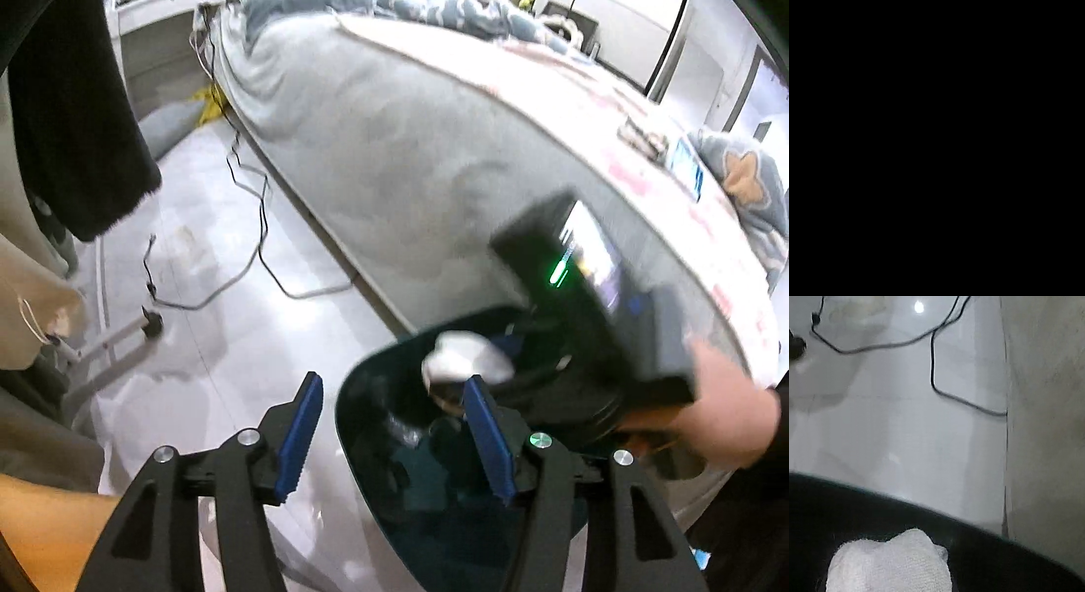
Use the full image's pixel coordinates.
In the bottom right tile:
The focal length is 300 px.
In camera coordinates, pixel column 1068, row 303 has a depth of 17.7 cm.
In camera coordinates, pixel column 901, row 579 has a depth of 9.4 cm.
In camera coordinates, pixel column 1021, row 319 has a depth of 31.1 cm.
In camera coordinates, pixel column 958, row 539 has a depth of 12.0 cm.
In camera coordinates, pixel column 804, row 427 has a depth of 46.3 cm.
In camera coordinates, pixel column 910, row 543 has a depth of 10.7 cm.
